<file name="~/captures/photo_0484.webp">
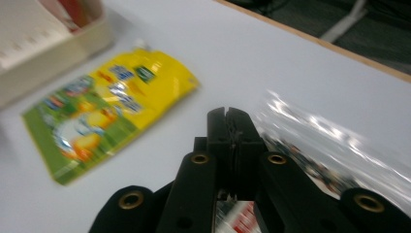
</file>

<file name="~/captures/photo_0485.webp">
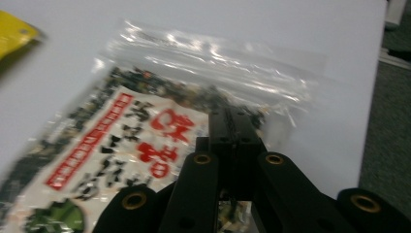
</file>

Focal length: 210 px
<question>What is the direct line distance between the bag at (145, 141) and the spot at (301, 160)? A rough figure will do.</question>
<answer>Close to 11 cm.</answer>
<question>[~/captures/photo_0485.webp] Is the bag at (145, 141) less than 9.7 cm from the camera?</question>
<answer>No.</answer>
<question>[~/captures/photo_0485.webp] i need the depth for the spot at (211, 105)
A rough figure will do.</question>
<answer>Roughly 16 cm.</answer>
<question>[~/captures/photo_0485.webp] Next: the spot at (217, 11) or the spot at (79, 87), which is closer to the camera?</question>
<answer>Looks like the spot at (79, 87).</answer>
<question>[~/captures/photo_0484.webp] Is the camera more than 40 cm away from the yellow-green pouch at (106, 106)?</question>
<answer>No.</answer>
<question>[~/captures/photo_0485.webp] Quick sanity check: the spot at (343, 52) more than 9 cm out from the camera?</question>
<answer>Yes.</answer>
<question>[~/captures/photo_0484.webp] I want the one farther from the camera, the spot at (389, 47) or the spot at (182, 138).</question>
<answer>The spot at (389, 47) lies farther out.</answer>
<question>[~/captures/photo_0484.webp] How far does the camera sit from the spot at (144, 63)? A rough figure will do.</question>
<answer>31 cm from the camera.</answer>
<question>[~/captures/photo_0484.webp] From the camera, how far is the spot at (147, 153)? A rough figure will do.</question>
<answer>The depth is 24 cm.</answer>
